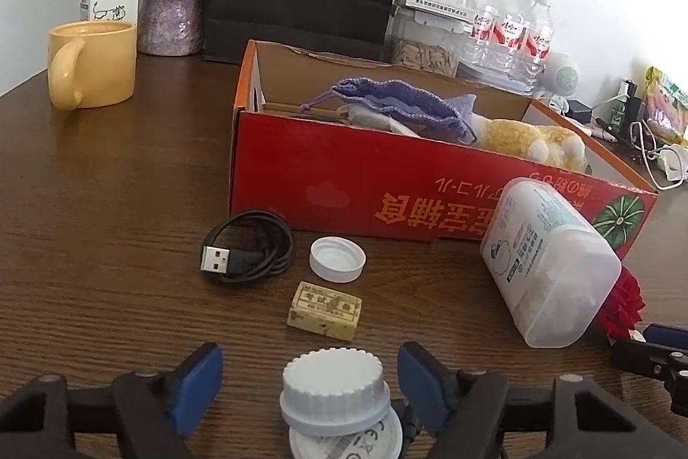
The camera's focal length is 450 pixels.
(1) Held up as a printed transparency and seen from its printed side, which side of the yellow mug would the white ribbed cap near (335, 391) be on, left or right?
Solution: right
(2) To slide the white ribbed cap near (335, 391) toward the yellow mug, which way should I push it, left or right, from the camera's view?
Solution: left
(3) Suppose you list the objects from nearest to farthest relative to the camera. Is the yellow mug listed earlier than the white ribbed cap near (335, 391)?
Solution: no
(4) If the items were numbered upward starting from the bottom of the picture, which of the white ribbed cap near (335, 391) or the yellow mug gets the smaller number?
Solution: the white ribbed cap
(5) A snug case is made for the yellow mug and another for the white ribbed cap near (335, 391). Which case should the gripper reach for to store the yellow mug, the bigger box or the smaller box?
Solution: the bigger box
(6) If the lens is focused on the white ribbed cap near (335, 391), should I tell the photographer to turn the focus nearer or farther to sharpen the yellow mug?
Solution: farther
